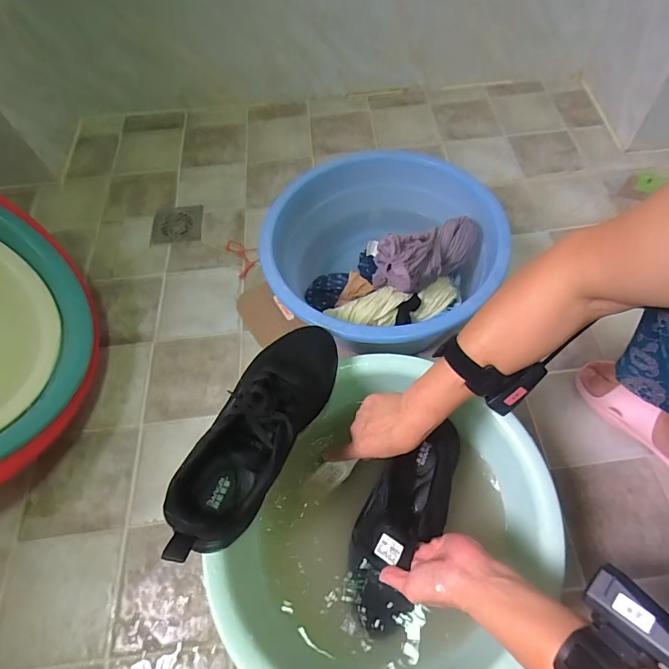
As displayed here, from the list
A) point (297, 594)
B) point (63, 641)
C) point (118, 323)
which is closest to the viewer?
point (297, 594)

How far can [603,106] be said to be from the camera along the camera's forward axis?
34.91 inches

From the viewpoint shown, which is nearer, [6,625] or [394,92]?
[6,625]

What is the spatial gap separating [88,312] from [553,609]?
0.725 m

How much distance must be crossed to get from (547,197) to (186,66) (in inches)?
34.68

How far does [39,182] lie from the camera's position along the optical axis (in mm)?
1047

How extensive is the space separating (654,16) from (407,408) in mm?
906

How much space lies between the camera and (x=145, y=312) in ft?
2.648

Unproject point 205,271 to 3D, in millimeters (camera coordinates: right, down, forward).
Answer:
(-244, -120, 842)

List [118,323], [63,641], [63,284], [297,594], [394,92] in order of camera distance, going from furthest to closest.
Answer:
1. [394,92]
2. [118,323]
3. [63,284]
4. [63,641]
5. [297,594]

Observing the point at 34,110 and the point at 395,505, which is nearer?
the point at 395,505

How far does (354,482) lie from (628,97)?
0.979m

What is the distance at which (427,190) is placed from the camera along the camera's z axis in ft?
2.360

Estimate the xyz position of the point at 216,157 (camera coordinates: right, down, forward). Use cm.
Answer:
(-26.0, -39.9, 98.8)

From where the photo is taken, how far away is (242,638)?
41.1 centimetres

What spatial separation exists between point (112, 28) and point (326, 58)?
0.448m

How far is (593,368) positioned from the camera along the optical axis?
0.616 metres

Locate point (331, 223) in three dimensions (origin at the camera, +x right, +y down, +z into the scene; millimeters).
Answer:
(-1, -203, 778)

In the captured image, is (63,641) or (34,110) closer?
(63,641)

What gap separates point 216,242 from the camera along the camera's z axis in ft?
2.908

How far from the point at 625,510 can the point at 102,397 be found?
0.814 meters

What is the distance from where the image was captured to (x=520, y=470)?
47.6 cm

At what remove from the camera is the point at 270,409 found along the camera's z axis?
437 mm
